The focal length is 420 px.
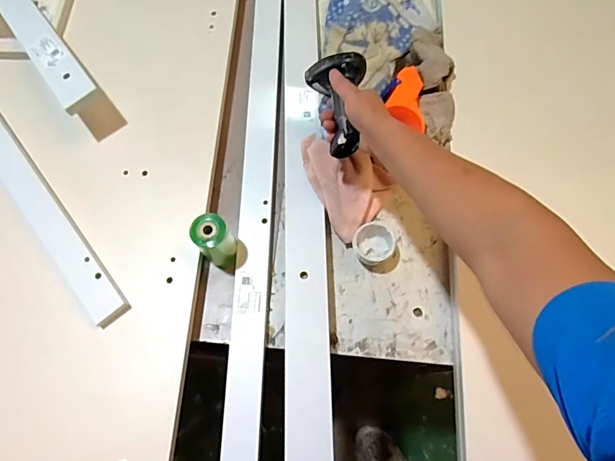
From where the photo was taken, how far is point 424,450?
3.684 feet

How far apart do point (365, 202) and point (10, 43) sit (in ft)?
2.215

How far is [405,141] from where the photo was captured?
0.452m

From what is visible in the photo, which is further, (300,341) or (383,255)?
(383,255)

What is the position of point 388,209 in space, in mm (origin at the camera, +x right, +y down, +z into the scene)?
(123, -31, 653)

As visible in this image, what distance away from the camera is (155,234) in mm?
613

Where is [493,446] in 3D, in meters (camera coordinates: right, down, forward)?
(0.215, 0.250, 0.493)

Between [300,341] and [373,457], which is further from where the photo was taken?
[373,457]

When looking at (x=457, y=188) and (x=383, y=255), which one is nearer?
(x=457, y=188)

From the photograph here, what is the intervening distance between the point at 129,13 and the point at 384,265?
630 millimetres

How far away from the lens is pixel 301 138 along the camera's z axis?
650 mm

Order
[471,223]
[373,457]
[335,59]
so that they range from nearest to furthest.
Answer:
[471,223], [335,59], [373,457]

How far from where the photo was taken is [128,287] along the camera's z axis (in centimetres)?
58.5

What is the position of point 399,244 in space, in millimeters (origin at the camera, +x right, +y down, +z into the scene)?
(136, 22, 633)

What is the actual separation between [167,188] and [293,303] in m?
0.263

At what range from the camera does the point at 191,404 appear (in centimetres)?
120.1

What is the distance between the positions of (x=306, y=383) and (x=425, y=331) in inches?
7.19

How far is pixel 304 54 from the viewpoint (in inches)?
28.14

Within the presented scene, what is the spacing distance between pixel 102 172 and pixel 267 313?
33.4 cm

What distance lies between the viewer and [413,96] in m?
0.649

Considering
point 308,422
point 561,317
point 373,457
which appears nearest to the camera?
point 561,317

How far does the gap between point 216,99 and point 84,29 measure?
11.19 inches

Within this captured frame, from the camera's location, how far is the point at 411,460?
3.681ft
